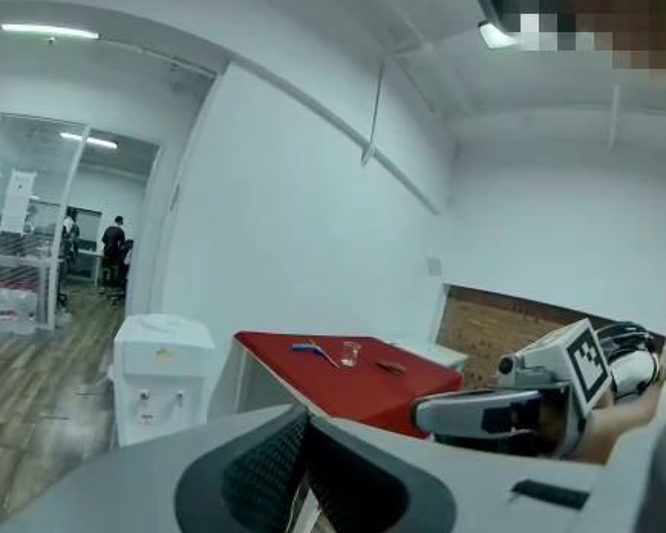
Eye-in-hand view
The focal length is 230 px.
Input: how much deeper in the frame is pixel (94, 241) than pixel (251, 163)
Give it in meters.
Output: 2.16 m
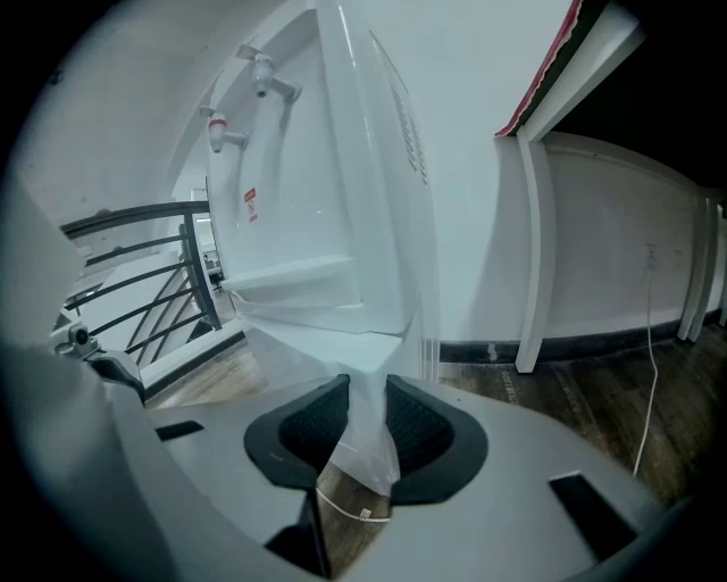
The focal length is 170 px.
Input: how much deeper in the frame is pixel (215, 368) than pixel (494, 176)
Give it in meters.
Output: 0.39 m
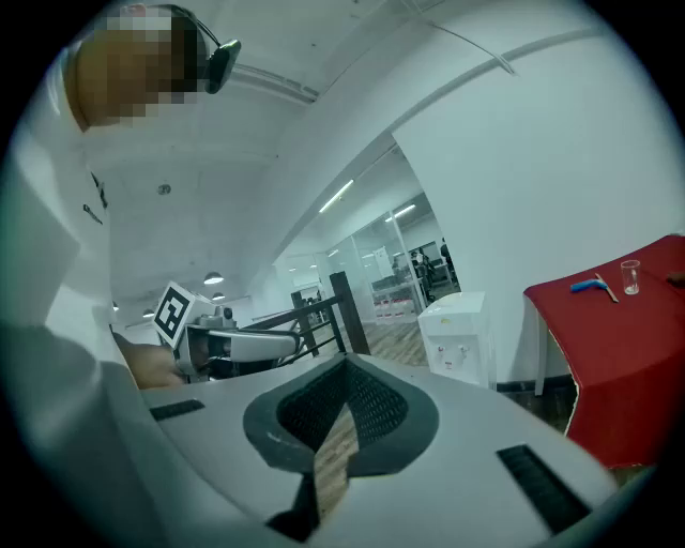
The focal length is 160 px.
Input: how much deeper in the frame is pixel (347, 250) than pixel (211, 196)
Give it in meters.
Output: 1.88 m
